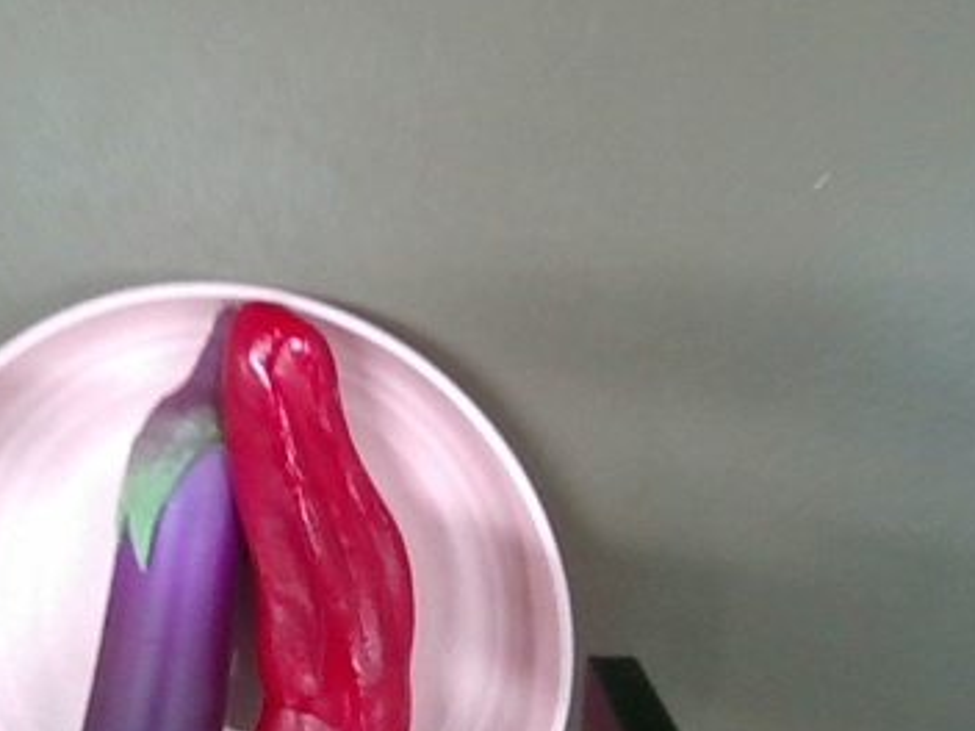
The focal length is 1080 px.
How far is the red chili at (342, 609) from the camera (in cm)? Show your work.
Real size ≈ 4.1 cm
Edge pixels: (255, 613), (410, 607)
Size in pixels = √((410 − 255)² + (613 − 607)²) = 155 px
Distance = focal length × real size ÷ size in pixels = 1080 × 4.1 ÷ 155 = 28.6 cm
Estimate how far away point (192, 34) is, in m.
0.316
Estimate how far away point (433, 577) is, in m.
0.302
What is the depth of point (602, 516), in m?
0.308
